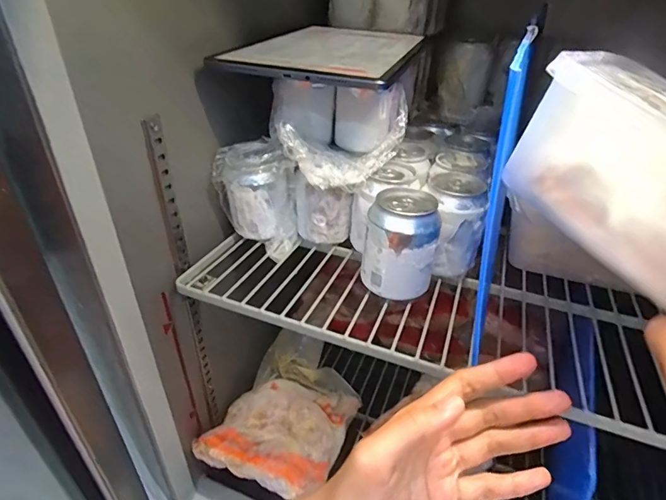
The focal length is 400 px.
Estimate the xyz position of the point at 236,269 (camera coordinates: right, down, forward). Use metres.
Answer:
(-0.099, 0.020, 0.416)

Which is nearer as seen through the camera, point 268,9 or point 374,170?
point 374,170

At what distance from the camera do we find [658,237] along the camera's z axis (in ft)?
0.645

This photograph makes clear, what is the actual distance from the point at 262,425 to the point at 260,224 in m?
0.264

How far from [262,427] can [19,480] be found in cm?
24.5

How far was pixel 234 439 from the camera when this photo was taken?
0.502m

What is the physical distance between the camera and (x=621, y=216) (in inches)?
7.99

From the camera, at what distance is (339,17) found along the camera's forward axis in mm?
543

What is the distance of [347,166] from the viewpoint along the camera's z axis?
389 mm

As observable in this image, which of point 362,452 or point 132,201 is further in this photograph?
point 132,201

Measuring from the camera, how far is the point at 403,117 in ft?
1.281

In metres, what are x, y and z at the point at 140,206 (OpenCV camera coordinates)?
(-0.173, -0.040, 0.365)

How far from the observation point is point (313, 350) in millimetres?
582

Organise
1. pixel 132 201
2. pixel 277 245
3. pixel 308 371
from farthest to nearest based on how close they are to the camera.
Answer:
pixel 308 371 > pixel 277 245 > pixel 132 201

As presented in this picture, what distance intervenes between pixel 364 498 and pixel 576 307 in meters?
0.286

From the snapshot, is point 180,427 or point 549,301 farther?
point 180,427

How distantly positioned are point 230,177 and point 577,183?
303mm

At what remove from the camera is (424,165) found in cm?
44.6

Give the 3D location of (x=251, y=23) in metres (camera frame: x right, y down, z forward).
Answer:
(-0.094, -0.262, 0.467)

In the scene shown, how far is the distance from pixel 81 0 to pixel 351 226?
0.952ft

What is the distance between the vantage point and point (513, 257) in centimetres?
43.0

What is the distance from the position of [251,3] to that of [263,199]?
224 millimetres

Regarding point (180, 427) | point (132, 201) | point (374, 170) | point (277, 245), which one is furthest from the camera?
point (180, 427)
